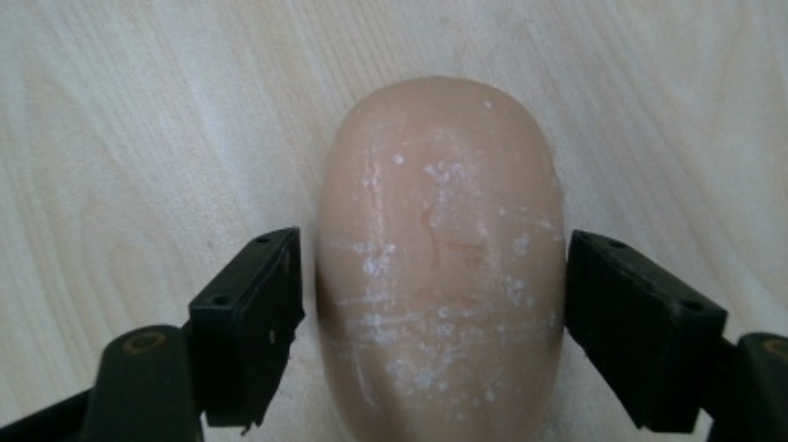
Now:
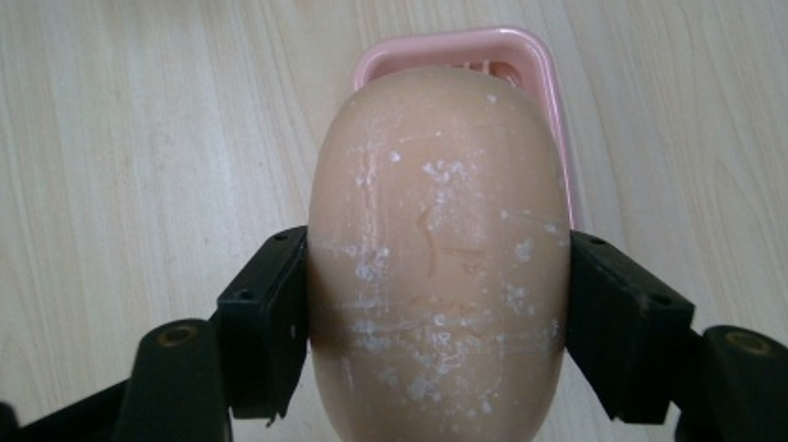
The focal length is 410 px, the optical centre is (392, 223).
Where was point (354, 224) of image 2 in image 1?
moved
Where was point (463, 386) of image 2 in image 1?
moved
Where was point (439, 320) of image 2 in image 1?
moved
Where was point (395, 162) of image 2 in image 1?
moved
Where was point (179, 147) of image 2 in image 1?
out of view
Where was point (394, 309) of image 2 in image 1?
moved
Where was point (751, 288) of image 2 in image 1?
out of view
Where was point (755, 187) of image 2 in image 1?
out of view
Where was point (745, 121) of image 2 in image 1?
out of view
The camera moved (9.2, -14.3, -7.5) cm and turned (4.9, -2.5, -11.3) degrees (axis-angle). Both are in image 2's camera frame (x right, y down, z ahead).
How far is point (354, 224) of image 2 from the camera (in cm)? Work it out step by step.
In image 1: it moved, so can't triangulate
Depth by eye ≈ 7.5 cm
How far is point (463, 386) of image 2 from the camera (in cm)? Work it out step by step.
In image 1: it moved, so can't triangulate
Depth by eye ≈ 7.2 cm
